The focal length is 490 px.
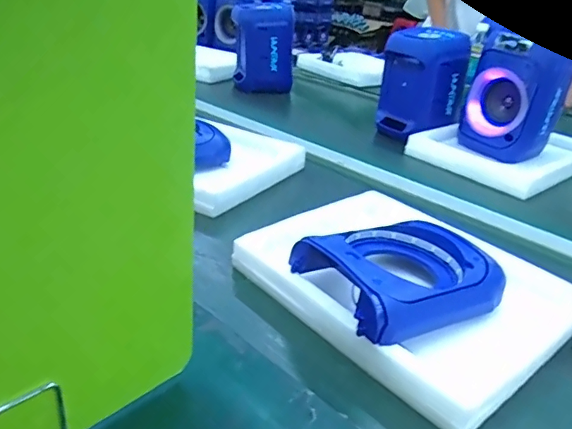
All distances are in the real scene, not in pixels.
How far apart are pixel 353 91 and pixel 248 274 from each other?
0.934m

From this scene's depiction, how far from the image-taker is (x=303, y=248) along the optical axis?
571 millimetres

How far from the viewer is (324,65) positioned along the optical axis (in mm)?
1571

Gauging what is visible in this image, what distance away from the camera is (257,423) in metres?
0.436

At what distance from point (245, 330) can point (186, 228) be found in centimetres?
23.0

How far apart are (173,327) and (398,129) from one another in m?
0.850

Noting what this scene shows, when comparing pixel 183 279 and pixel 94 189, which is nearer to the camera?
pixel 94 189

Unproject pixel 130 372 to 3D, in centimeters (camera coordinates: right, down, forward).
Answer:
(-13.3, 13.5, 42.1)

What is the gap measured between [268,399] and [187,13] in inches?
13.33

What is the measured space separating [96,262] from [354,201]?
19.50 inches

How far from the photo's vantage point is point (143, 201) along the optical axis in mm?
359

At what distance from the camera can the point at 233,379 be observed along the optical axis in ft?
1.564

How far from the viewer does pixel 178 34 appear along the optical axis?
319 mm

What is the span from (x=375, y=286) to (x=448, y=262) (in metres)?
0.153

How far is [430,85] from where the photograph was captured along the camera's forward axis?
3.420 ft

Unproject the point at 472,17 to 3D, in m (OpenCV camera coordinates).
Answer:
(0.580, -0.609, 1.527)

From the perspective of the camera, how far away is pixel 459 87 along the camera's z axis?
1069 millimetres

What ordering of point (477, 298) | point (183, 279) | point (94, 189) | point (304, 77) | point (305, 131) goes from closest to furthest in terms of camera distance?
point (94, 189) → point (183, 279) → point (477, 298) → point (305, 131) → point (304, 77)

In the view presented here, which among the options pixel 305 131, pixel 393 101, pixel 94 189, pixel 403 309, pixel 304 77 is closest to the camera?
pixel 94 189

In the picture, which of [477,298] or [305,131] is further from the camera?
[305,131]

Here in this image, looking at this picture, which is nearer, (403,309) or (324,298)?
(403,309)

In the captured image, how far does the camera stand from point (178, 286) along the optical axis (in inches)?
16.70

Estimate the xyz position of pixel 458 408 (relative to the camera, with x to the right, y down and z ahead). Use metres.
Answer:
(0.156, 0.175, 0.445)
